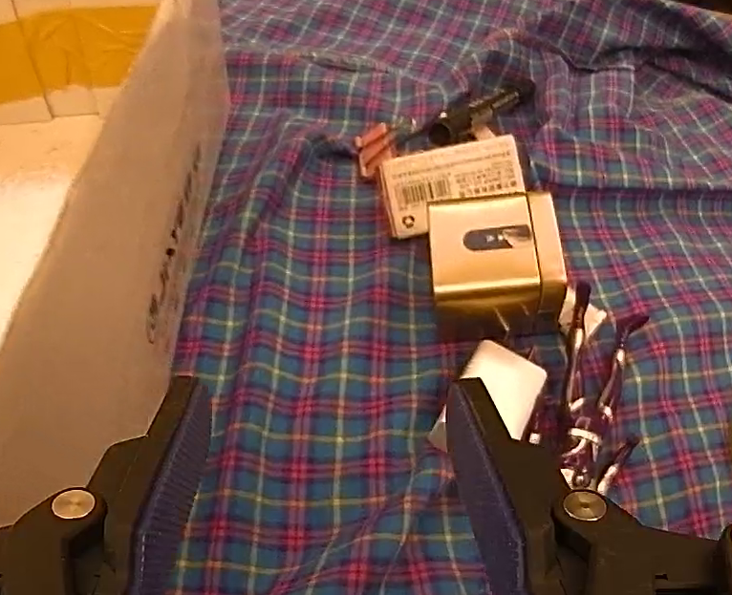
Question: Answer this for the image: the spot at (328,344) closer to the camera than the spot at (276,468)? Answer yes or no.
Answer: No.

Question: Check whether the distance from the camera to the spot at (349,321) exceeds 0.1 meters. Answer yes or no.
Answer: Yes.

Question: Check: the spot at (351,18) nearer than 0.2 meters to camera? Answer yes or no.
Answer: No.

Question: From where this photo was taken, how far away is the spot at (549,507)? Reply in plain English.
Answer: 0.081 meters, roughly.

